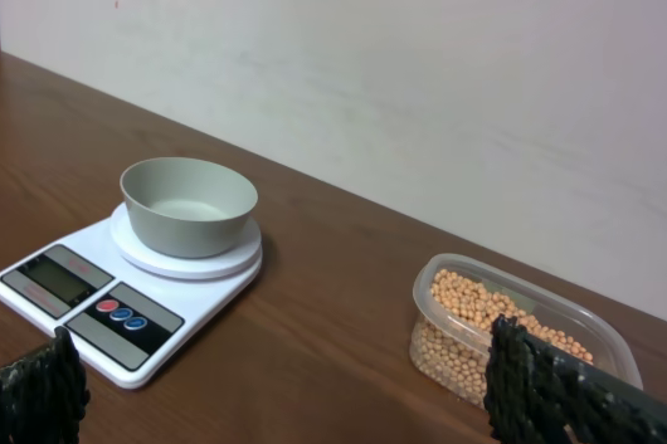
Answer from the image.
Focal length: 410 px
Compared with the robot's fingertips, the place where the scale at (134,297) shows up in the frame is higher.
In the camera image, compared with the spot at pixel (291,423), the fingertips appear higher.
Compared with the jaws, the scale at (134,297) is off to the left.
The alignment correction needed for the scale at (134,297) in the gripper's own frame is 0.113 m to the left and 0.114 m down.
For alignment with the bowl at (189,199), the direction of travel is left.
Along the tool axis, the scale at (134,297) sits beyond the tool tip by 0.195 m.
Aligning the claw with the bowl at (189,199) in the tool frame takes 0.091 m to the left and 0.078 m down.
